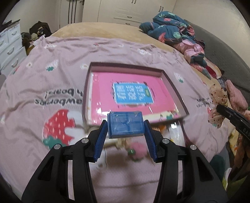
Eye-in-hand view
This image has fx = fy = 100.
How much distance separates the camera from point (115, 136) (cm)? The camera is separated from point (115, 136) by 9.7 centimetres.
How much distance separates the camera from point (66, 74) (cm)? The camera is separated from point (66, 74) by 27.8 centimetres.
How much distance separates the camera from point (125, 22) (cm)? The camera is separated from point (125, 22) by 194.1 centimetres.
